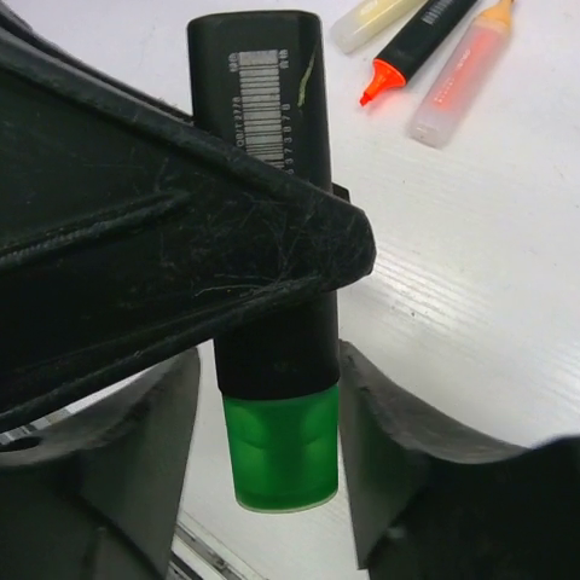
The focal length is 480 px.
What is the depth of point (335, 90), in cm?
32.0
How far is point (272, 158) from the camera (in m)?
0.086
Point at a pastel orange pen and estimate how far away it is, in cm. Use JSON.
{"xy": [396, 63], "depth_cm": 29.1}
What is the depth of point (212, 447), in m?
0.302
